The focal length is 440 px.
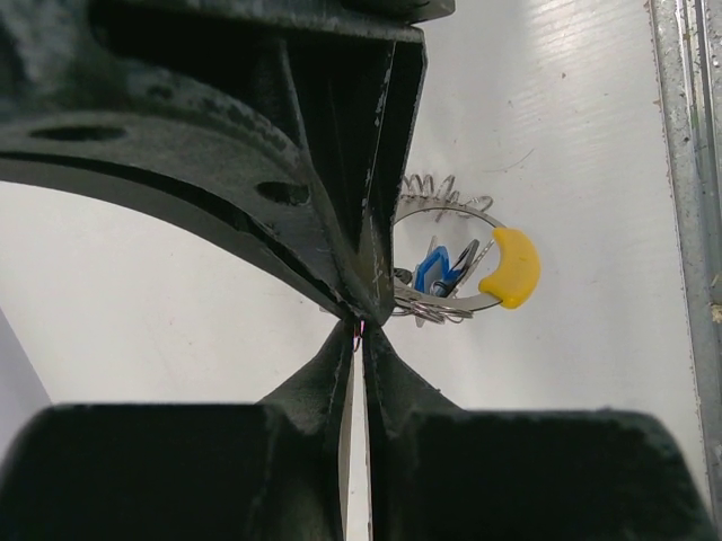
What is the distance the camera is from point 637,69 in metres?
0.217

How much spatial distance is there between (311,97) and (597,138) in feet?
0.668

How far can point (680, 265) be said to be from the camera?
9.44 inches

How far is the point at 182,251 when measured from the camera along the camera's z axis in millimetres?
387

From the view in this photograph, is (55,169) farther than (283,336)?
No

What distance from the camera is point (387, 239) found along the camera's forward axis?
13.2 cm

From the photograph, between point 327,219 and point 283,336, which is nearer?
point 327,219

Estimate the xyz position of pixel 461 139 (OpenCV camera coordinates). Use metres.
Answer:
(0.060, -0.080, 0.262)

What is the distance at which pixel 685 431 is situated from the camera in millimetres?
270

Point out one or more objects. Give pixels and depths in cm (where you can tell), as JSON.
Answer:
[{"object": "metal rail", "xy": [688, 225], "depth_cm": 23.4}, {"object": "keyring", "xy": [496, 295]}, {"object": "blue tag", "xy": [434, 268]}]

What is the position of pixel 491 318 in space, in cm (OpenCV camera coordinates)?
(8.7, 2.9, 29.5)

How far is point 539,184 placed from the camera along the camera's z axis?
25.3cm

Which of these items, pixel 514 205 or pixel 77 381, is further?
pixel 77 381

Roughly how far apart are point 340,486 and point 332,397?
2.3cm

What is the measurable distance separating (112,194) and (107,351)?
1.603 feet

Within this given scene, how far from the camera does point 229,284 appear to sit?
379 millimetres

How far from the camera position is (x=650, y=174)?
230mm

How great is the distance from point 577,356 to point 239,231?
0.259 m
